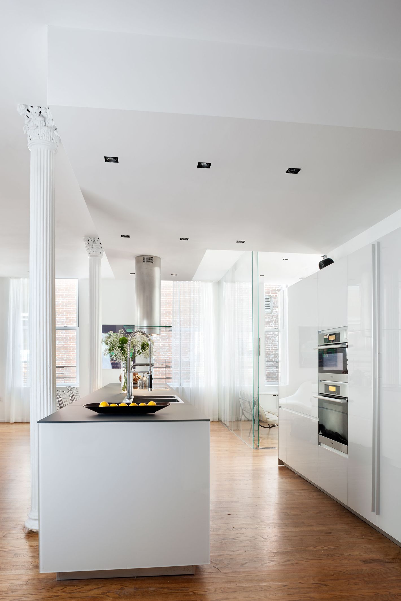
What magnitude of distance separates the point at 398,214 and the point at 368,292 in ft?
3.27

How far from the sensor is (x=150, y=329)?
596cm

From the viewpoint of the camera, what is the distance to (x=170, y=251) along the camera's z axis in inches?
218

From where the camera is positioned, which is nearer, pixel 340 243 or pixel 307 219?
pixel 307 219

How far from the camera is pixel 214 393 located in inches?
357

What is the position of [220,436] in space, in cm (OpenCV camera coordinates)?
(32, 220, 729)

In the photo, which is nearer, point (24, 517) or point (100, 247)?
point (24, 517)

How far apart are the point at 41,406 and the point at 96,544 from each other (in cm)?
106

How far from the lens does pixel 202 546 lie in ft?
8.56

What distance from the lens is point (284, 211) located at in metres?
3.87

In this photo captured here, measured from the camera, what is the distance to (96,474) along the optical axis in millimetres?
2598

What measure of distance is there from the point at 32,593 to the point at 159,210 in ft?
9.24

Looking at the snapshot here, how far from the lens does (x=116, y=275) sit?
24.3ft

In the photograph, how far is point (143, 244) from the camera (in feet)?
16.9

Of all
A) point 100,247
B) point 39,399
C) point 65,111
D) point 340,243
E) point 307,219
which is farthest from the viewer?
point 100,247

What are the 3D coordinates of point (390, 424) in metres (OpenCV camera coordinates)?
(1.30, 0.85, 3.09)

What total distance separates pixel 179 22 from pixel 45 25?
2.20ft

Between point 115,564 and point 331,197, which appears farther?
point 331,197

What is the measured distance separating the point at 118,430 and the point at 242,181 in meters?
1.87

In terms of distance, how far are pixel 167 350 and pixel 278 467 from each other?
4.30m

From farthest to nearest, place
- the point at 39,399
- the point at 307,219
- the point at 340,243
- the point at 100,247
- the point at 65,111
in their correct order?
1. the point at 100,247
2. the point at 340,243
3. the point at 307,219
4. the point at 39,399
5. the point at 65,111

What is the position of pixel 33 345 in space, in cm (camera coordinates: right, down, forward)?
(-119, 32, 321)

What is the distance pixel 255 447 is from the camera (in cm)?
632
